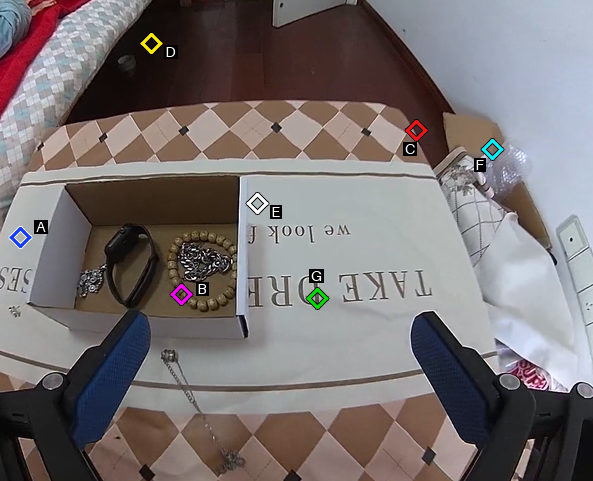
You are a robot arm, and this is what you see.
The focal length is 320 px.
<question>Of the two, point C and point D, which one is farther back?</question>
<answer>point D</answer>
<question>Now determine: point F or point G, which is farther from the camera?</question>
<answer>point F</answer>
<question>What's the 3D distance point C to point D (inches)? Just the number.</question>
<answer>55.9</answer>
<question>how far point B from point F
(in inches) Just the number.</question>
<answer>36.1</answer>
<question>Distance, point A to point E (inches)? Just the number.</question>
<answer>11.9</answer>
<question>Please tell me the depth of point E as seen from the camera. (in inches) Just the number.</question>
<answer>13.1</answer>
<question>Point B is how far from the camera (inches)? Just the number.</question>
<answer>10.6</answer>
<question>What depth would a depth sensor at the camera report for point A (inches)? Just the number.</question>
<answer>10.9</answer>
